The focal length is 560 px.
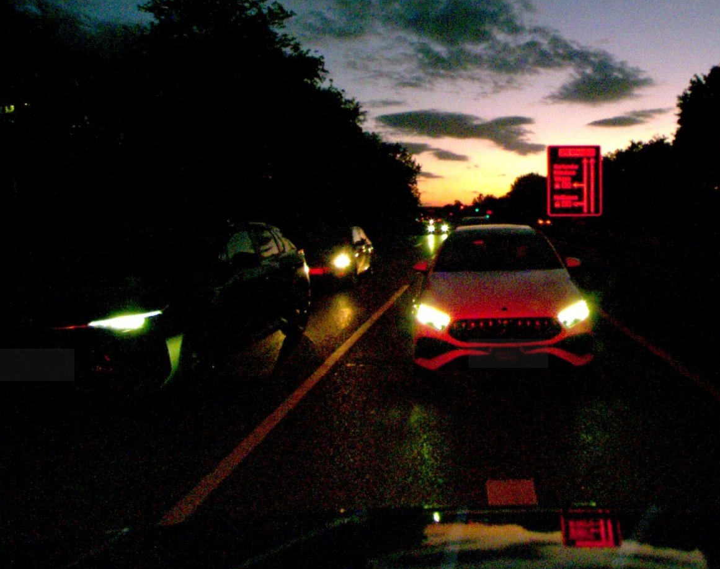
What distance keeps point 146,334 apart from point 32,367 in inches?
32.8

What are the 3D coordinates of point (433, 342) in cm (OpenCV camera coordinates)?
(70, 53, 522)

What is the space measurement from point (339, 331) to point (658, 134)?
53878 mm

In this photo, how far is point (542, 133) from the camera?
24.3 m

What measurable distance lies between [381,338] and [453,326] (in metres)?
3.25

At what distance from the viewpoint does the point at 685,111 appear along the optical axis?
34876 mm

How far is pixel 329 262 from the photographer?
13.5 meters

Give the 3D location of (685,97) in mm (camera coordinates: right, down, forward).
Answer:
(22662, -12874, 35038)

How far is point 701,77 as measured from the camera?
33058 mm

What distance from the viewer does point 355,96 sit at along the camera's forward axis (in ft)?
201

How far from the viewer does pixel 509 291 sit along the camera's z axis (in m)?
5.61

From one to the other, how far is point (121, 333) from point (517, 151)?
23.1 meters

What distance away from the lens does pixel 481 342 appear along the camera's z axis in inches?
199

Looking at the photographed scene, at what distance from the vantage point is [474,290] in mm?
5790

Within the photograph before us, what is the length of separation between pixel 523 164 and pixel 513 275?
1998 cm

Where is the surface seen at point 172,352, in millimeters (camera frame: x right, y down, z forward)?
(-1472, 530, 5075)

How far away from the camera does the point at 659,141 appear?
48.8 metres
